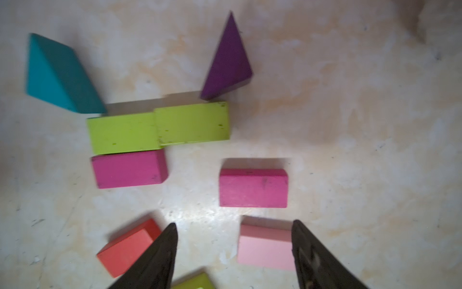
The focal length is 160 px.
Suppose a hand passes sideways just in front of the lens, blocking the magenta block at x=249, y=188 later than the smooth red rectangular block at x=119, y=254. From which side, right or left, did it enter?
left
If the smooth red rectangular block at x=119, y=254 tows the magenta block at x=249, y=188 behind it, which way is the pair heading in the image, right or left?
left
